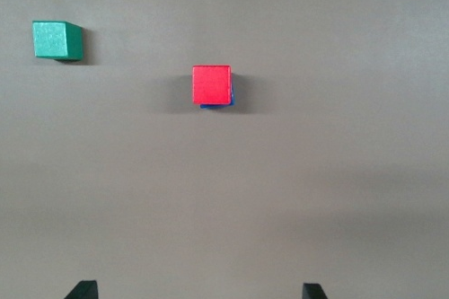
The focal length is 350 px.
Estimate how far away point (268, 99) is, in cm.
54.7
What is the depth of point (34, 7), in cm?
52.6
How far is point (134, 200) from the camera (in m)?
0.589
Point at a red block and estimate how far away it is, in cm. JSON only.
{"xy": [211, 79], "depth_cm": 45.5}
